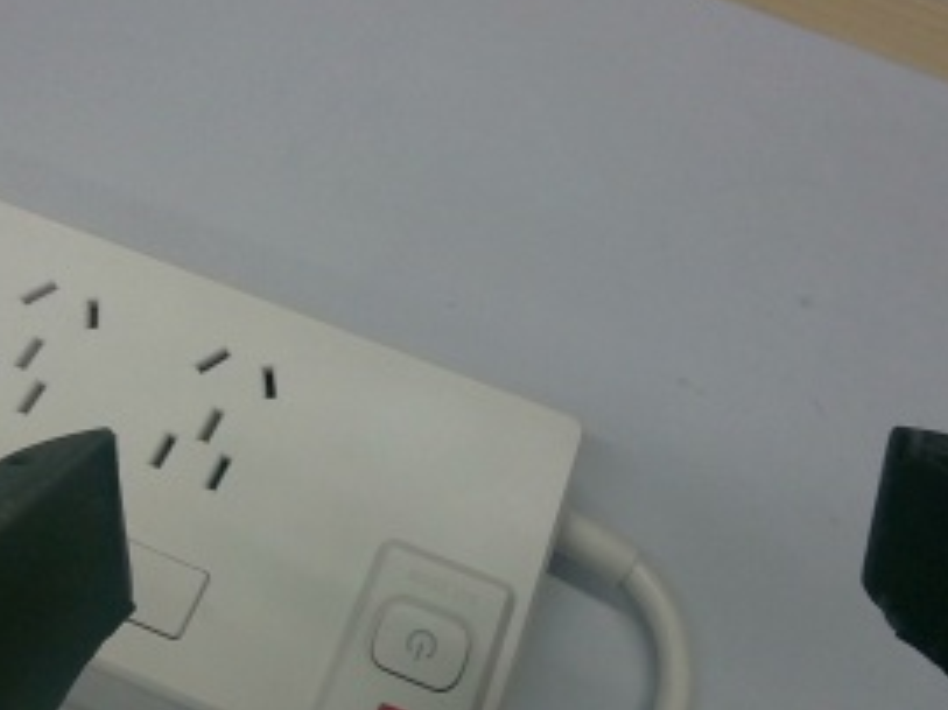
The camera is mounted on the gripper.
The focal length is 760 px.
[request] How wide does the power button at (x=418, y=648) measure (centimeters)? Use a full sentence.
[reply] The power button at (x=418, y=648) measures 1.8 cm across.
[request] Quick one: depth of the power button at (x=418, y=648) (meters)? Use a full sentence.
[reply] In this image, the depth of the power button at (x=418, y=648) is roughly 0.144 m.
